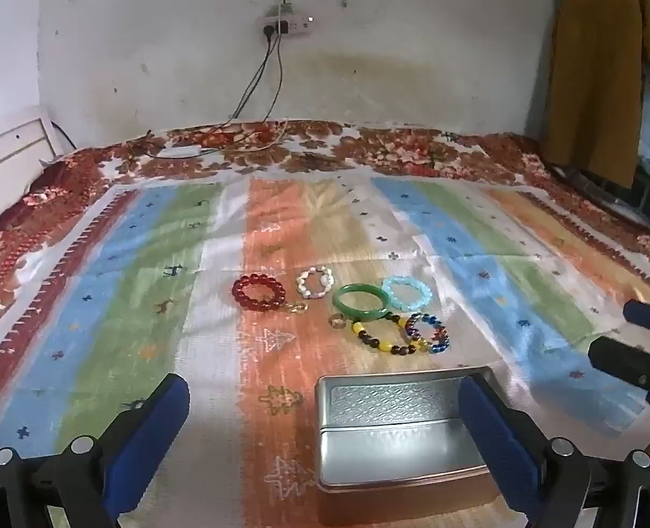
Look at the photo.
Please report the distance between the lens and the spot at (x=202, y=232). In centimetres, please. Its depth is about 56 cm.
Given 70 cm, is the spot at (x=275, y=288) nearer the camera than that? Yes.
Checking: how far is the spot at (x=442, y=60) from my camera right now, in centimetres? 106 cm from the camera.
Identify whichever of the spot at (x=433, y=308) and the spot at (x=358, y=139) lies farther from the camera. The spot at (x=358, y=139) is further.
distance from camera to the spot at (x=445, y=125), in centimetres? 121 cm or so.
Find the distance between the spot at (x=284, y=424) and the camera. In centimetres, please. Looks like 26 cm.
